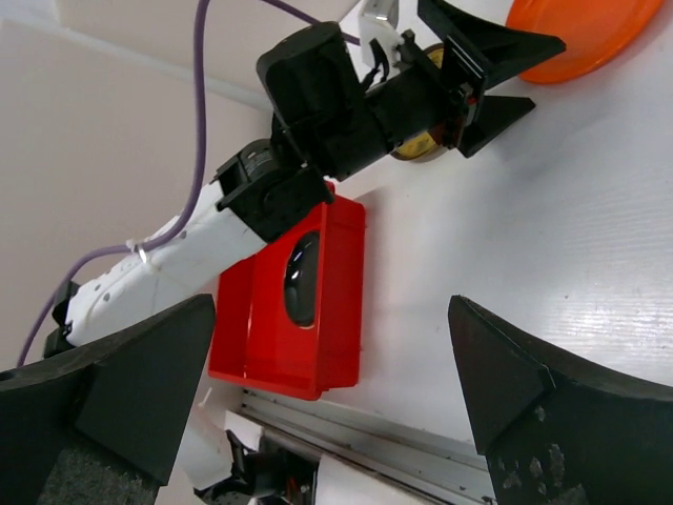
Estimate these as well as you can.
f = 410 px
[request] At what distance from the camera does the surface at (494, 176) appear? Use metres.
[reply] 0.423 metres.
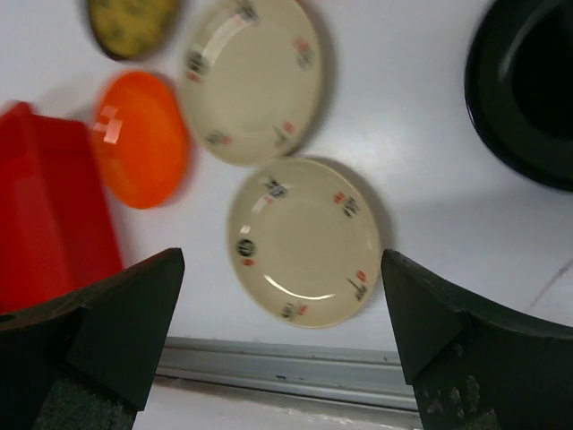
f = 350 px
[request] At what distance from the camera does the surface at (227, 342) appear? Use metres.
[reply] 0.392 metres.
